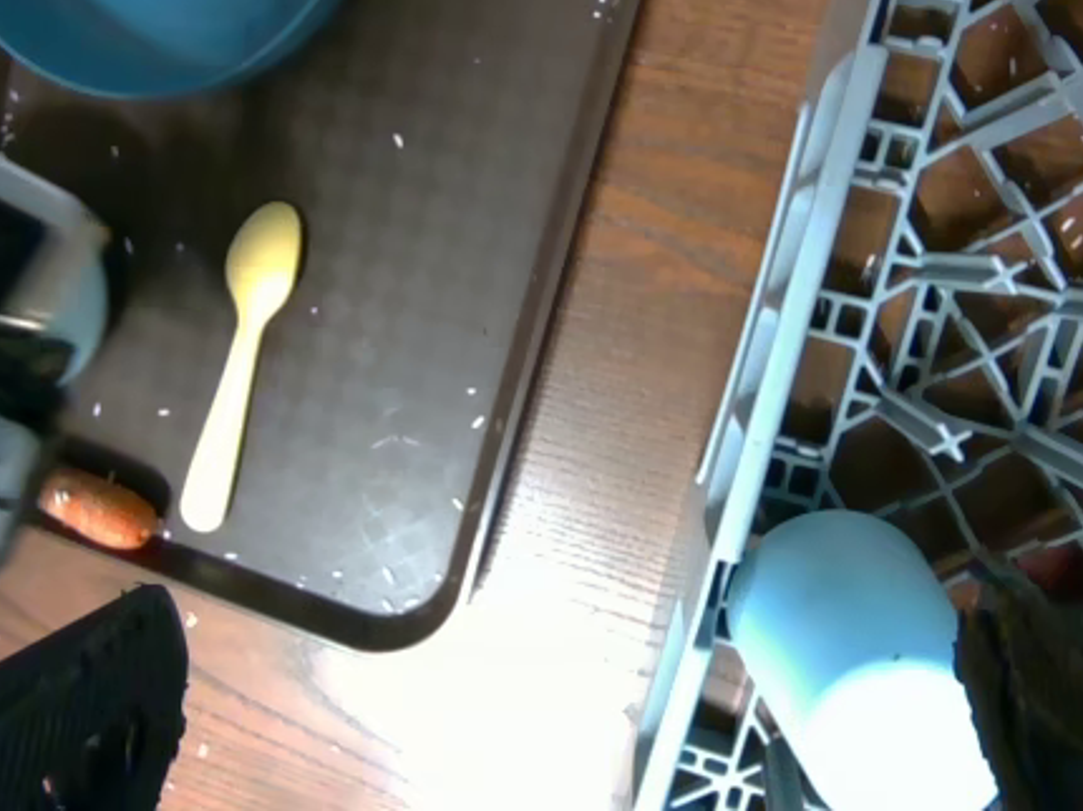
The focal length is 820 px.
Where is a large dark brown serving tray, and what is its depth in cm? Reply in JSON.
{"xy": [421, 129], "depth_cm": 35.5}
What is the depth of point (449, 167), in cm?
35.5
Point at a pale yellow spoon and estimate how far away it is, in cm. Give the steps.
Position in the image: (265, 253)
Edges: (187, 525), (279, 205)
Span in pixels = sqrt((279 - 187)^2 + (525 - 205)^2) = 333 px
Real span: about 16.1 cm
Distance from the camera = focal length * real span / span in pixels = 820 * 16.1 / 333 = 39.6 cm
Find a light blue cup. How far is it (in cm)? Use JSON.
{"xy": [147, 1], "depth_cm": 36.7}
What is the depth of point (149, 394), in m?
0.392
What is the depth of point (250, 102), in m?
0.367
